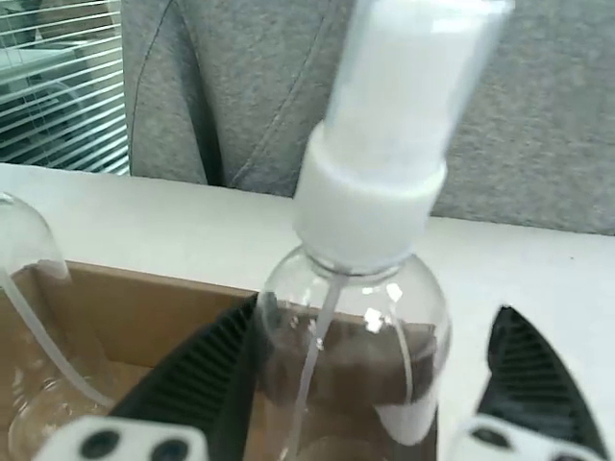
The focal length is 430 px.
depth of the spot at pixel [442, 236]
Answer:
approx. 11.8 inches
How far is the spot at pixel [492, 133] located from the spot at pixel [202, 225]?
Answer:
approx. 8.2 inches
Does the spot at pixel [531, 308] or the spot at pixel [202, 225] sit farther from the camera?
Answer:
the spot at pixel [202, 225]
What distance separates the spot at pixel [231, 169] from the camera?
Answer:
approx. 14.8 inches
For the log: distance between the spot at pixel [300, 42] and the spot at pixel [442, 236]?
Answer:
approx. 6.7 inches
distance from camera to the spot at pixel [300, 42]?
Answer:
approx. 12.1 inches
Please tell me the depth of the spot at pixel [60, 225] as seen from the camera.
Answer:
approx. 12.3 inches
Judging from the image, how far is the spot at pixel [231, 169] from the spot at pixel [60, 225]?
Answer:
approx. 5.4 inches
